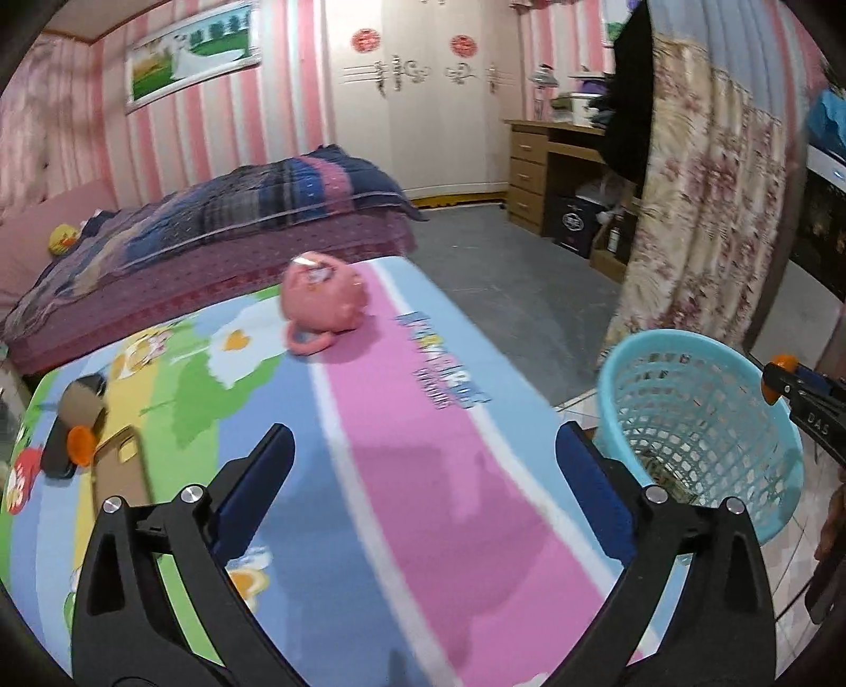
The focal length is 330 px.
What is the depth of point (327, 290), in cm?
29.3
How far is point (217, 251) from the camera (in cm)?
87.2
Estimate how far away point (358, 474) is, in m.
0.20
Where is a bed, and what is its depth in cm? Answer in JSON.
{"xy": [238, 211], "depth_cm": 87.1}
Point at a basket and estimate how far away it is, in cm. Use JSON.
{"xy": [624, 370], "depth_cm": 27.8}
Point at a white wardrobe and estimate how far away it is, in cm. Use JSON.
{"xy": [423, 106], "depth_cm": 199.2}
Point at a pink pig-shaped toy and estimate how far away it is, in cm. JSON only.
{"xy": [322, 301], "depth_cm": 29.4}
